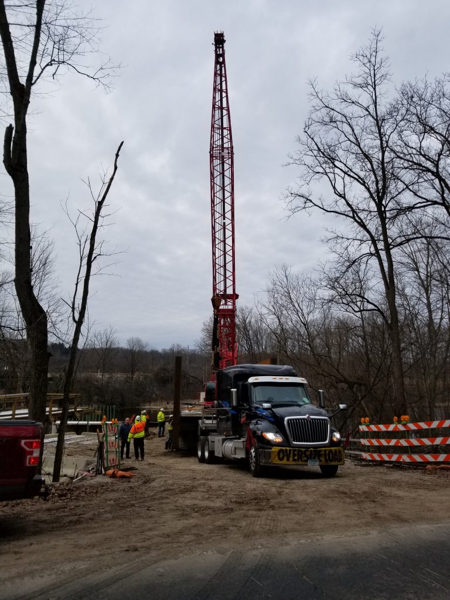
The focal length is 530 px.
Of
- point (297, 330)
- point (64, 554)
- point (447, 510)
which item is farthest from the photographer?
point (297, 330)

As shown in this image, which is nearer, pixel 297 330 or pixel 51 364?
pixel 297 330

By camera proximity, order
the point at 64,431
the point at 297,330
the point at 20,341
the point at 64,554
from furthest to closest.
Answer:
the point at 297,330, the point at 20,341, the point at 64,431, the point at 64,554

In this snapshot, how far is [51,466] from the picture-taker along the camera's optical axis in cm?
1717

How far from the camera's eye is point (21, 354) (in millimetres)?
23625

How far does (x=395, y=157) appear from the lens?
786 inches

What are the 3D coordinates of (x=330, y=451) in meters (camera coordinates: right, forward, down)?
(2.61, 13.03, 3.74)

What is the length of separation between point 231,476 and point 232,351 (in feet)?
41.6

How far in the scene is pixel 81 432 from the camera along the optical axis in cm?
3562

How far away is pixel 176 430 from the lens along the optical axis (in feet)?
64.9

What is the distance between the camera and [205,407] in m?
20.0

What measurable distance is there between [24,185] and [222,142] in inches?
923

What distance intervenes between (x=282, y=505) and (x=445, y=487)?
4.06m

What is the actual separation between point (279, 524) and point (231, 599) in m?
3.04

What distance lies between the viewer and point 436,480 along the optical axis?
12.0m

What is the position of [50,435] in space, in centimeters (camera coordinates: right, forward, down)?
(-872, 2641, 675)

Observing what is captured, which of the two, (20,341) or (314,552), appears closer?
(314,552)

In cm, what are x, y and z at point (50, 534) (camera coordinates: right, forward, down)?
(-228, 688, 305)

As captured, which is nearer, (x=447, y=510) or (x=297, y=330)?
(x=447, y=510)

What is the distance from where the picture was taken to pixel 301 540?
21.0ft

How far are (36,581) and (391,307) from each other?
715 inches

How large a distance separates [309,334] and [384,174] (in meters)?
10.9

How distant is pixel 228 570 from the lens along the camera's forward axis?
5.19 m
